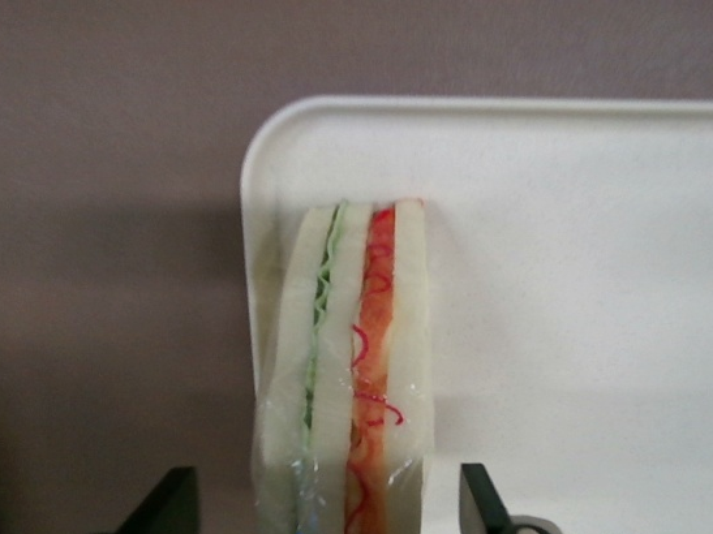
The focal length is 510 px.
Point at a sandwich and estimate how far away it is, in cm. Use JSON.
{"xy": [348, 418], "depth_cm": 14.2}
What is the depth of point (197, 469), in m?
0.247
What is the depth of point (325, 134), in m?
0.198
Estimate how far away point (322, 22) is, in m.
0.189
